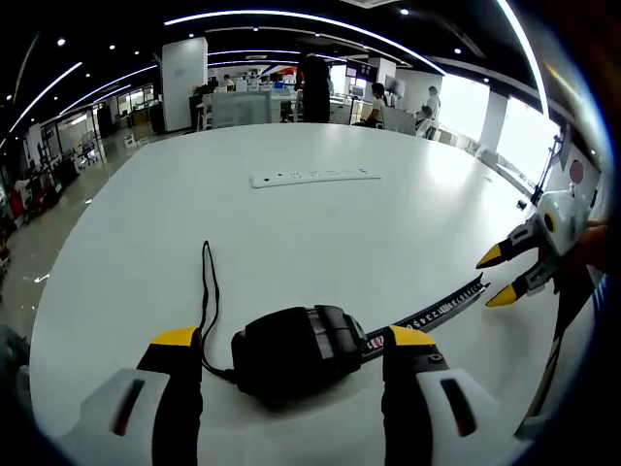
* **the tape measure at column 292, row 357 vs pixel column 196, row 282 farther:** pixel column 196, row 282
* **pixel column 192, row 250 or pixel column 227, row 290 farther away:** pixel column 192, row 250
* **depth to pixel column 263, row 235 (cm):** 26.9
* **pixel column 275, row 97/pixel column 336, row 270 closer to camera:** pixel column 336, row 270
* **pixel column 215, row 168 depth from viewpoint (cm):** 42.7
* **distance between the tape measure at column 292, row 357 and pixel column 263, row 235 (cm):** 19.7
